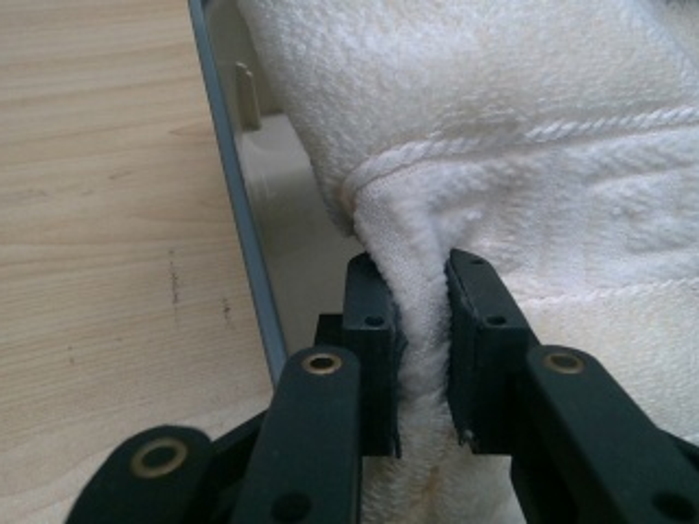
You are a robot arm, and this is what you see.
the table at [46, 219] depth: 232 millimetres
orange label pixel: no orange label in view
